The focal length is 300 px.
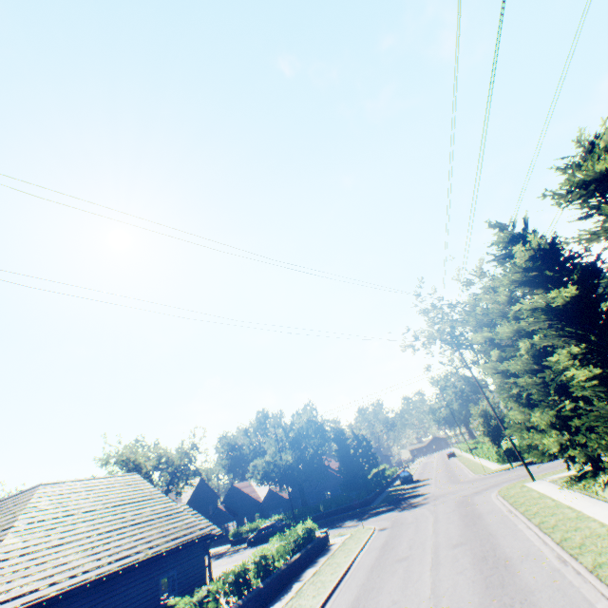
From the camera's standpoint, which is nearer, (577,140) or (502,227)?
(577,140)

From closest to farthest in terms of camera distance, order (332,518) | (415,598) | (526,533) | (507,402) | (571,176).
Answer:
(571,176), (415,598), (526,533), (507,402), (332,518)

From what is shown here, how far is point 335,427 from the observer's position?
43.2 m

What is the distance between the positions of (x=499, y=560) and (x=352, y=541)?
12279mm

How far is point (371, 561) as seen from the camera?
50.9 feet

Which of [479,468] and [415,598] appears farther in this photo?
[479,468]

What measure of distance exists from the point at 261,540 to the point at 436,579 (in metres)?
30.5

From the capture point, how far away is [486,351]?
23.3 meters

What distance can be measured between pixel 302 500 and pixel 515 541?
34.8 metres

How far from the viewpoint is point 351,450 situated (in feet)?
141

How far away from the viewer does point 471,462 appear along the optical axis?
4622cm

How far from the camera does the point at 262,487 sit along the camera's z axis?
2104 inches

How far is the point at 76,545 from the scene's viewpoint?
12.1 meters

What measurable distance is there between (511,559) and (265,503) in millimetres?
46328

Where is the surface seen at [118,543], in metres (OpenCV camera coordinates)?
(-7.97, 10.29, 13.04)

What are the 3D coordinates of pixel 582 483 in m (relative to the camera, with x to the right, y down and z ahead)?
(14.98, 9.62, 16.33)

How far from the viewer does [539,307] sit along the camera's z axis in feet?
39.5

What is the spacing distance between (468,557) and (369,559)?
6129mm

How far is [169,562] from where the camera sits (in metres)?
14.0

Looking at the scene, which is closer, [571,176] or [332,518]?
[571,176]

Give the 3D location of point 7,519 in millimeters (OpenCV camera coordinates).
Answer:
(-12558, 9102, 12859)

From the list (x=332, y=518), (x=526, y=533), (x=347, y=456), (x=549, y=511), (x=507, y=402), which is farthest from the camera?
(x=347, y=456)

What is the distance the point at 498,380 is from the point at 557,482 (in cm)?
649
